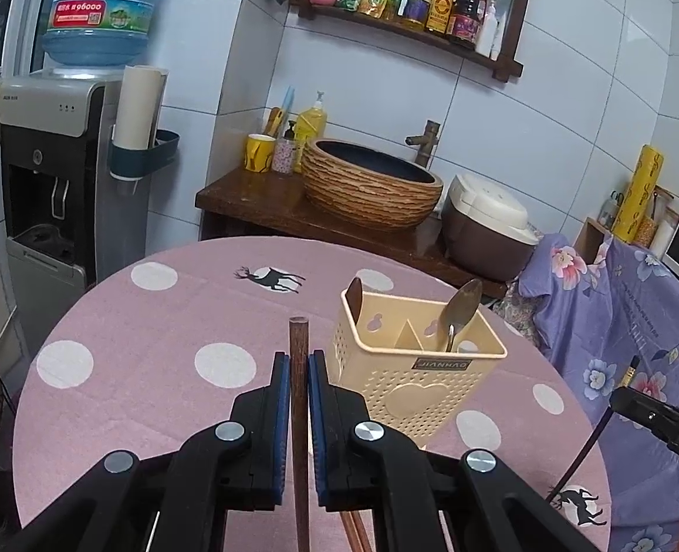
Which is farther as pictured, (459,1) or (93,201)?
(459,1)

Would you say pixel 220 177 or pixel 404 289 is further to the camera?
pixel 220 177

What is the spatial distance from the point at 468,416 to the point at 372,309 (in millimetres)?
233

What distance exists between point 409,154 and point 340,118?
0.840 feet

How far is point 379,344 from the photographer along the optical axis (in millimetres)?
323

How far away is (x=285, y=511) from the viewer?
25.5 cm

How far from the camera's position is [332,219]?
0.85 metres

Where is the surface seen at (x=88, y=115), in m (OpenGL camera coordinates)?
(-0.450, 0.296, -0.490)

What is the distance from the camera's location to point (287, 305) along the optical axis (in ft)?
1.68

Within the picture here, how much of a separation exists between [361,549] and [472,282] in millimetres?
251

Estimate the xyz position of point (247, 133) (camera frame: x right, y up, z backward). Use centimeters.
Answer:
(-27.1, 43.6, -100.9)

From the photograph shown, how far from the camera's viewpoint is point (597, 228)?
3.582 feet

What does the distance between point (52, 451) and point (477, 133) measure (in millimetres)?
1292

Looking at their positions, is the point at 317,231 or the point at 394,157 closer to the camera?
the point at 317,231

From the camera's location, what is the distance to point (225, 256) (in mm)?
572

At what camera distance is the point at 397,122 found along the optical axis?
1.09 metres

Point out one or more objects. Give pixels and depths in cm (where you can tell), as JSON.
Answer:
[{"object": "pink polka-dot tablecloth", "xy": [158, 322], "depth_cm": 39.8}, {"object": "metal spoon", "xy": [460, 308], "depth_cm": 31.9}, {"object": "dark brown wooden chopstick", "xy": [300, 470]}, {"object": "cream perforated plastic utensil caddy", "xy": [416, 376], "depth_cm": 26.4}]

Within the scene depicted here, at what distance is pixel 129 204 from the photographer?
76.2 centimetres
